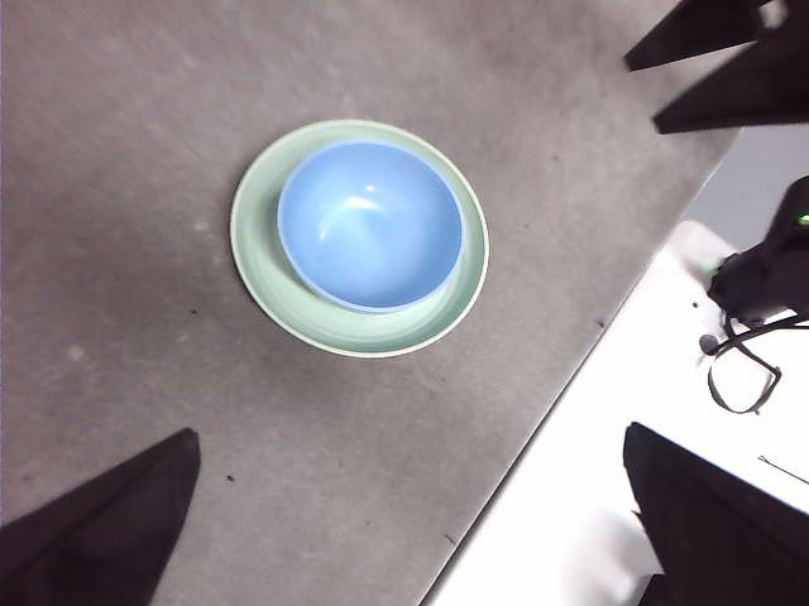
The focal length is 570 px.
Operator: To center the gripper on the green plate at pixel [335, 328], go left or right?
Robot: Pretty sure it's left.
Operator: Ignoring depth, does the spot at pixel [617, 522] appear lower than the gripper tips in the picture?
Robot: Yes.
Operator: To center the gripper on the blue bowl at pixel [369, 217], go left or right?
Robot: Pretty sure it's left.
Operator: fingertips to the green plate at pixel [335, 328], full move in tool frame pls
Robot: Shift 0.060 m left, 0.098 m down and 0.293 m forward.
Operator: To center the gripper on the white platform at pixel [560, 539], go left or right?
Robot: Pretty sure it's right.
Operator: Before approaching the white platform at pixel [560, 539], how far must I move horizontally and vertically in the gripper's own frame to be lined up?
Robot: You'd move 0.107 m right and 0.242 m down.
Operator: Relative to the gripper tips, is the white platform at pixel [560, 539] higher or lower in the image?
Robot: The white platform at pixel [560, 539] is lower in the image.
